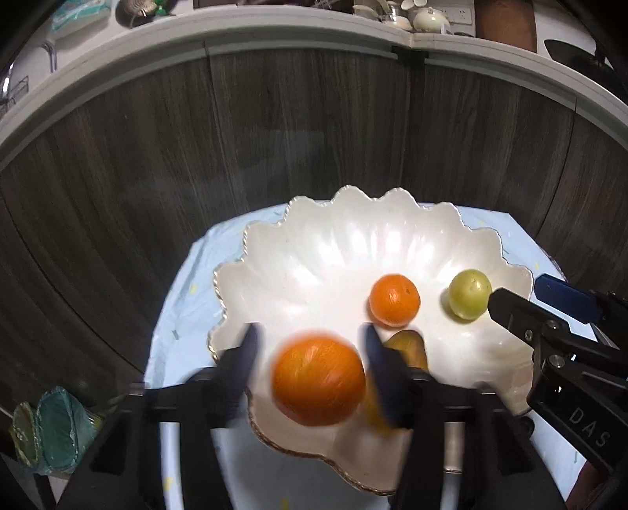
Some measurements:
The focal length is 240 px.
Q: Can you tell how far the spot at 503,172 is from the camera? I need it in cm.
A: Depth: 33.8 cm.
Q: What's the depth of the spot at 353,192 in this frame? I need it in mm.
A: Around 265 mm.
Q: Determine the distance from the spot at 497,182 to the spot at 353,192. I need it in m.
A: About 0.354 m apart.
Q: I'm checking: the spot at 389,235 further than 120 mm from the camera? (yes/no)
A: yes
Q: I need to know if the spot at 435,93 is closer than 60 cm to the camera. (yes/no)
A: yes
